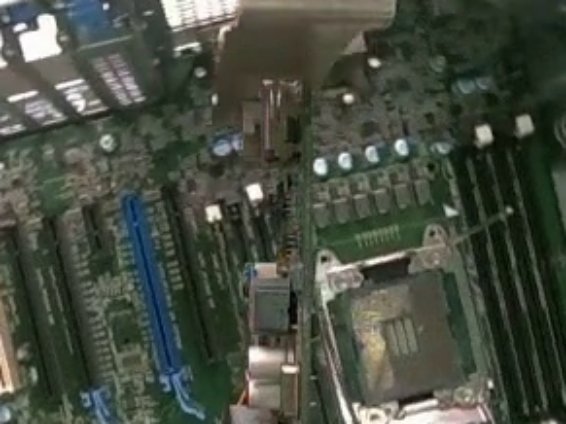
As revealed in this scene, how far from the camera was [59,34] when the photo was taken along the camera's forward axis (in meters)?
0.279

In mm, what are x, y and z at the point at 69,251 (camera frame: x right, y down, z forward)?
(-108, 20, 379)

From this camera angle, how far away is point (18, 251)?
1.227ft

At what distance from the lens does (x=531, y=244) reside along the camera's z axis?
391 mm

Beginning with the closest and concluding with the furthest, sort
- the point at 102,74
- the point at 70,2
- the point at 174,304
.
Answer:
1. the point at 70,2
2. the point at 102,74
3. the point at 174,304

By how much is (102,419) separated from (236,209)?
122mm

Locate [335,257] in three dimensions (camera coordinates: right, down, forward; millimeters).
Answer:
(26, 23, 386)

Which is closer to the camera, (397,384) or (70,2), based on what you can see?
(70,2)

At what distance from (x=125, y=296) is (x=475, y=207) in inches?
7.07

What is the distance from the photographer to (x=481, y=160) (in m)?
0.392

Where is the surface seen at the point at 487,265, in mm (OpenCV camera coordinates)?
(101, 27, 389)

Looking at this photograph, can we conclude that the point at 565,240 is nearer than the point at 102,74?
No

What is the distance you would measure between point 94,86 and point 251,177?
0.307 feet

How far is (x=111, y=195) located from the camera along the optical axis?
0.383 m

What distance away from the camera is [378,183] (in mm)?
391

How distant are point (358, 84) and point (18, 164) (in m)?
0.176

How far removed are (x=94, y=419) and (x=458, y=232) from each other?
0.674 feet

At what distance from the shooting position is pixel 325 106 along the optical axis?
0.394 metres

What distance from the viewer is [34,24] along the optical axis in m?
0.279

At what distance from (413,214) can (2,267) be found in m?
0.208

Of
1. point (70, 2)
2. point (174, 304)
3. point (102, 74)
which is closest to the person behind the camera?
point (70, 2)

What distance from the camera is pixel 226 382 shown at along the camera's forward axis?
377 millimetres
